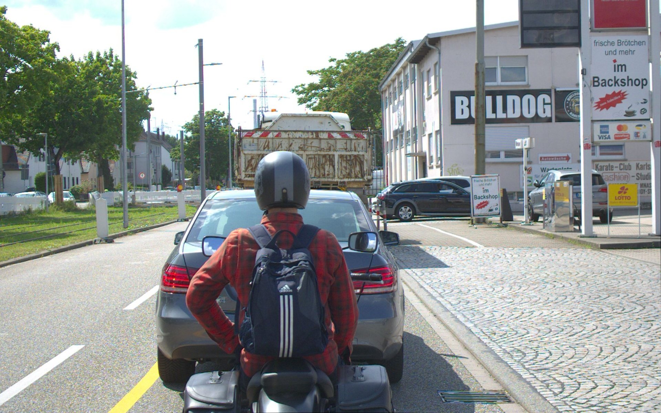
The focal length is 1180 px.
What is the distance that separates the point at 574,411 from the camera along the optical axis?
781cm

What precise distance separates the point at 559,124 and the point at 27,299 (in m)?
36.7

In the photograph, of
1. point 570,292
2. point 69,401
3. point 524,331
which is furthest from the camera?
point 570,292

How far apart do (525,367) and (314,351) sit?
17.7 ft

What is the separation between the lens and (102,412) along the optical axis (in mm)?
7952

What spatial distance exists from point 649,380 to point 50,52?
54536 mm

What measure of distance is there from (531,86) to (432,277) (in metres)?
32.4

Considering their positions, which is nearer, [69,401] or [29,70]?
[69,401]

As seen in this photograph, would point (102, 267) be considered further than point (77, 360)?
Yes

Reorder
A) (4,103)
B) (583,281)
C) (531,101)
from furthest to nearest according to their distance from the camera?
(4,103) → (531,101) → (583,281)

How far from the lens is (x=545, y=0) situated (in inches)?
1001

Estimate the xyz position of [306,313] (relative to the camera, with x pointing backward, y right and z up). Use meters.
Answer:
(-4.58, -0.09, -0.43)

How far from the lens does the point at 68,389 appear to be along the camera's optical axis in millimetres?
8788

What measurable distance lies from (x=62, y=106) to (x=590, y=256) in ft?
178

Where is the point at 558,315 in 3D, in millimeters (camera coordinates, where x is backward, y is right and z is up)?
(-12930, 2528, -1227)

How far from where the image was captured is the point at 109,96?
74.1 meters

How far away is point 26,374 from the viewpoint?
945 centimetres

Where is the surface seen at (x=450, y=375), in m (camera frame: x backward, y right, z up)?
(-9.51, 0.98, -1.39)

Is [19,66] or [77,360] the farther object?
[19,66]

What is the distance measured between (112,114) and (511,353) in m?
66.3

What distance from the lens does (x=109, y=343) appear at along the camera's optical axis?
1125cm

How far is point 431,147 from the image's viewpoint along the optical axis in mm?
59486

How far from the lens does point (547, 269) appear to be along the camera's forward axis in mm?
18621
